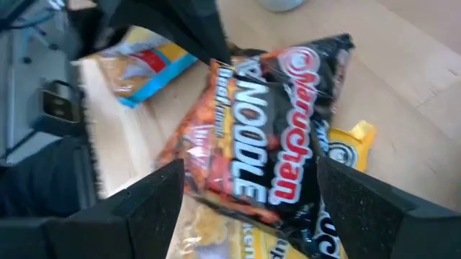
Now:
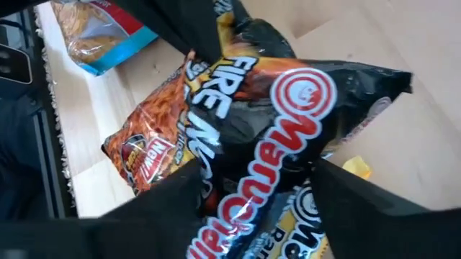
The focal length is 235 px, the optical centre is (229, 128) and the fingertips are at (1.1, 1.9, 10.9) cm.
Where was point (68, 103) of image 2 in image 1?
[105, 136]
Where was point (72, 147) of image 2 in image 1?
[108, 172]
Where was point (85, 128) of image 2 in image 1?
[119, 156]
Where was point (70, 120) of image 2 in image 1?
[107, 150]
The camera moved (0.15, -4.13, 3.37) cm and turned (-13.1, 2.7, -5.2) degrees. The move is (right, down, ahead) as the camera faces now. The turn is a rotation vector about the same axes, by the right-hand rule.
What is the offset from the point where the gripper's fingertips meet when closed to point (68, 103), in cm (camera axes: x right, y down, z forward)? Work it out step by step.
In image 1: (105, 136)
Lens distortion: small
With the camera's turn undone = (105, 136) rotated by (13.1, -2.7, 5.2) degrees = (89, 69)
Shift in y = 69 - 103 = -34 px
Pixels from centre = 69 - 128 = -59 px
Depth = (focal length * move down - pixels from centre * move ahead) / shift = (235 * (-4.13) - (-59) * 3.37) / (-34) = (-970.55 - (-198.83)) / (-34) = -771.72 / (-34) = 22.7 cm
Right of the camera: about -15.8 cm
Down from the camera: about -2.5 cm
Offset = (right, down, depth) - fingertips = (-15.8, -2.5, 22.7) - (1.1, 1.9, 10.9) = (-16.9, -4.4, 11.8) cm
Between the fingers? no
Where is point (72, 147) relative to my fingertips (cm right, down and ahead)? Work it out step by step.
In image 1: (108, 172)
Lens distortion: small
With the camera's turn undone = (108, 172) rotated by (13.1, -2.7, 5.2) degrees = (94, 106)
Shift in y = 106 - 147 = -41 px
Pixels from centre = 106 - 128 = -22 px
Depth = (focal length * move down - pixels from centre * move ahead) / shift = (235 * (-4.13) - (-22) * 3.37) / (-41) = (-970.55 - (-74.14)) / (-41) = -896.41 / (-41) = 21.9 cm
Right of the camera: about -14.8 cm
Down from the camera: about 1.7 cm
Offset = (right, down, depth) - fingertips = (-14.8, 1.7, 21.9) - (1.1, 1.9, 10.9) = (-15.9, -0.2, 11.0) cm
Between the fingers? no
